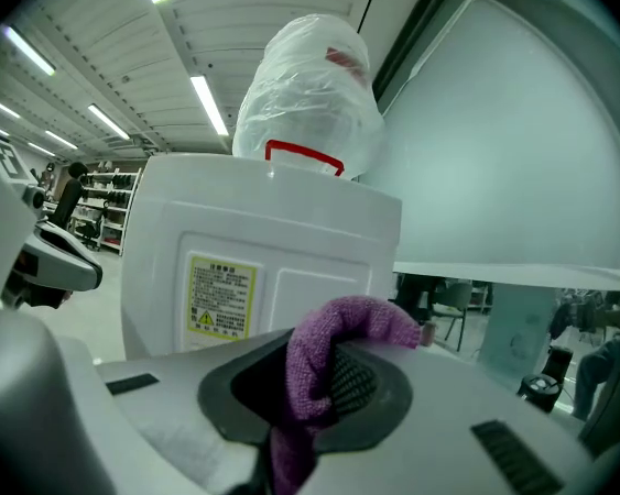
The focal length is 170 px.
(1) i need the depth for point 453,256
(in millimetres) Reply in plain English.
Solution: From where the picture was taken, point 453,256 is about 447 mm away.
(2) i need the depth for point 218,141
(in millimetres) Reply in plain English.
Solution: From where the picture was taken, point 218,141 is about 2775 mm away.
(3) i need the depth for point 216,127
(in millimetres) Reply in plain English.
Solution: From where the picture was taken, point 216,127 is about 2046 mm away.
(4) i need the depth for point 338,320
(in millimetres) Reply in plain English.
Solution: From where the picture was taken, point 338,320 is about 83 mm away.
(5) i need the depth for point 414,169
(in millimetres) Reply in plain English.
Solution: From where the picture was taken, point 414,169 is about 704 mm away.
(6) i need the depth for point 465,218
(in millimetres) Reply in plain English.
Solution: From where the picture was taken, point 465,218 is about 410 mm away.
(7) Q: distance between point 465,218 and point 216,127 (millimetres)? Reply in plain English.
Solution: A string stretched from point 465,218 to point 216,127 would measure 3110 mm.
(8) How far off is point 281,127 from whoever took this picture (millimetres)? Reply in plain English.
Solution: The picture puts point 281,127 at a depth of 182 mm.
